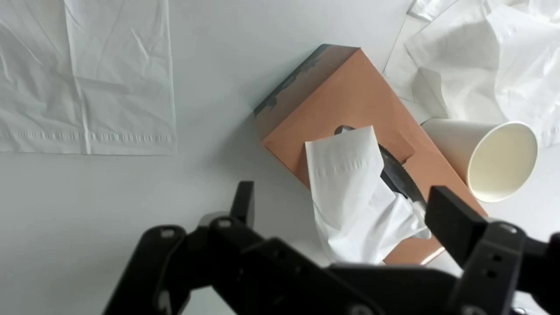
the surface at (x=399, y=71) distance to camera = 397 mm
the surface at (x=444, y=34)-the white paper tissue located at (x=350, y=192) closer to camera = the white paper tissue located at (x=350, y=192)
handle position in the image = no handle visible
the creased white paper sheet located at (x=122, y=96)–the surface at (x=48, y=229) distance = 206 mm
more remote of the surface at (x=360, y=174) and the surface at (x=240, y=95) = the surface at (x=240, y=95)
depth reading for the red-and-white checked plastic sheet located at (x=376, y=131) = red-and-white checked plastic sheet not visible
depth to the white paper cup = 358 mm
